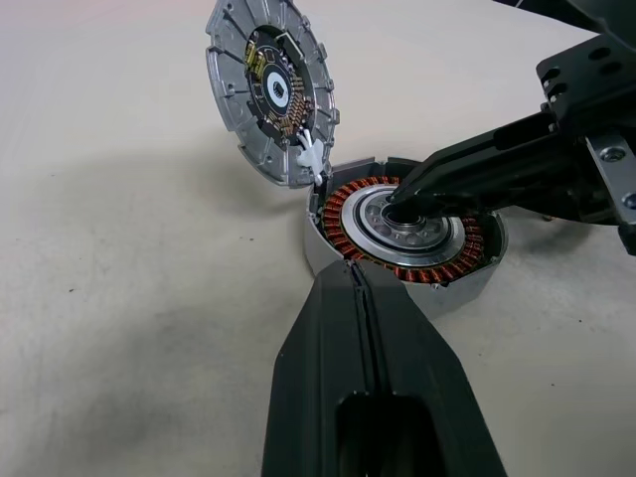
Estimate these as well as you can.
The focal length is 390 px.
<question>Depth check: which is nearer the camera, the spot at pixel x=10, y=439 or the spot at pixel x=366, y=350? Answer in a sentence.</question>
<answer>It looks like the spot at pixel x=366, y=350 is nearer.</answer>
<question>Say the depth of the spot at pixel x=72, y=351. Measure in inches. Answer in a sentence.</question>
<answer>The spot at pixel x=72, y=351 sits about 6 in away.</answer>
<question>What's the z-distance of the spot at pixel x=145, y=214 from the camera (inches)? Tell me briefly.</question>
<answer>Approximately 8 in.</answer>
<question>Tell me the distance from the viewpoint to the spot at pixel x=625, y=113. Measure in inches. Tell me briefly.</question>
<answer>5 in from the camera.</answer>
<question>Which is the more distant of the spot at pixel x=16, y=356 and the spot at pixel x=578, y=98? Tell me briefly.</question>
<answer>Farther: the spot at pixel x=16, y=356</answer>
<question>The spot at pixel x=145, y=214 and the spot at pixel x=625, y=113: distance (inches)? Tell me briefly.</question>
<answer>Best guess: 8 in.</answer>
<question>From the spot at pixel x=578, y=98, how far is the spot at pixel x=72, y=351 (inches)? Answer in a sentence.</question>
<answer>The distance is about 8 in.</answer>
